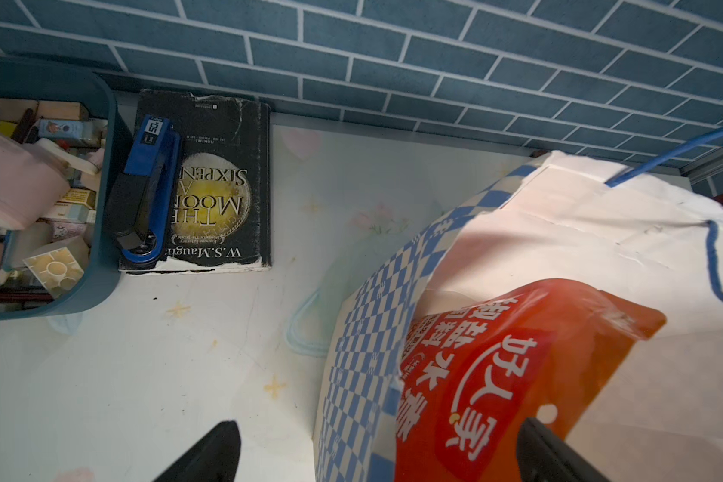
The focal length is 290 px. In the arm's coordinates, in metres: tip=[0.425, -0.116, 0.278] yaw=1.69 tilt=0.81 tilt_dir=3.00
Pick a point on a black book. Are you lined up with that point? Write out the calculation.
Black book: at (223, 185)
Where the gripper would land if lowered straight down: (318, 377)
Error right in the image ≈ -0.127 m
Error up in the image ≈ 0.209 m
Image right, in the arm's axes = (cos(yaw), sin(yaw)) = (cos(1.69), sin(1.69)) = (-0.119, 0.993)
Image up, in the arm's axes = (-sin(yaw), cos(yaw)) = (-0.993, -0.119)
Move = error right × image right + error up × image up = -0.127 × (-0.119, 0.993) + 0.209 × (-0.993, -0.119) = (-0.192, -0.151) m
New position = tip + move = (0.425, -0.116) + (-0.192, -0.151) = (0.233, -0.267) m
Distance to move = √((-0.192)² + (-0.151)²) = 0.244 m
Lined up (within 0.02 m)? 0.244 ≥ 0.02, so no
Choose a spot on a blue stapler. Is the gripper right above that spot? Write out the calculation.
Blue stapler: at (147, 185)
Where the gripper would land if lowered straight down: (318, 377)
Error right in the image ≈ -0.181 m
Error up in the image ≈ 0.174 m
Image right, in the arm's axes = (cos(yaw), sin(yaw)) = (cos(1.69), sin(1.69)) = (-0.119, 0.993)
Image up, in the arm's axes = (-sin(yaw), cos(yaw)) = (-0.993, -0.119)
Move = error right × image right + error up × image up = -0.181 × (-0.119, 0.993) + 0.174 × (-0.993, -0.119) = (-0.151, -0.200) m
New position = tip + move = (0.425, -0.116) + (-0.151, -0.200) = (0.274, -0.316) m
Distance to move = √((-0.151)² + (-0.200)²) = 0.251 m
Lined up (within 0.02 m)? 0.251 ≥ 0.02, so no
